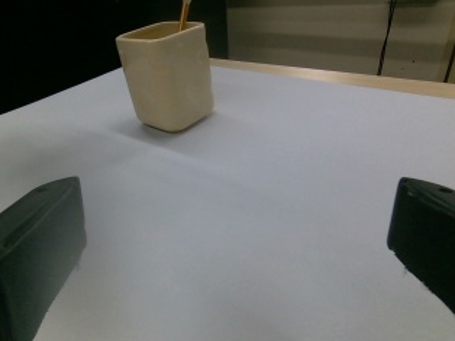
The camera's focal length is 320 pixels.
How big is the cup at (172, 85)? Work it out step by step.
True size: about 13.9 cm
Endpoints: (157, 24), (183, 130)
Apparent size = sqrt((183 - 157)^2 + (130 - 24)^2) = 109 px
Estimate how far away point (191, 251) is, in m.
0.23
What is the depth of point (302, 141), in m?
0.33
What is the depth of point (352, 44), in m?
1.37
